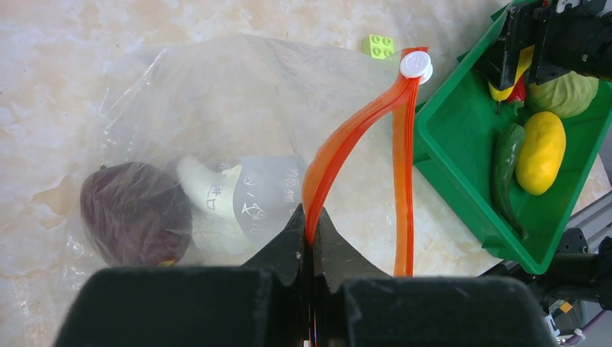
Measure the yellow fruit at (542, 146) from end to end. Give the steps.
Actual size ~ 12.0 cm
Endpoints: (532, 193), (550, 112)
Apparent size = sqrt((550 - 532)**2 + (193 - 112)**2) = 83 px
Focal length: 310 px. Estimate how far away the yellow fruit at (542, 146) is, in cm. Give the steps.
Depth = focal length * actual size / apparent size = 310 * 12.0 / 83 = 44.8 cm
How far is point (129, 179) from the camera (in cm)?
26.5
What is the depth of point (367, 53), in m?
0.39
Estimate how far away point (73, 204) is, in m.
0.26
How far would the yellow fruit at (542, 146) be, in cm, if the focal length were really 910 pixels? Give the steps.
Depth = focal length * actual size / apparent size = 910 * 12.0 / 83 = 131.6 cm
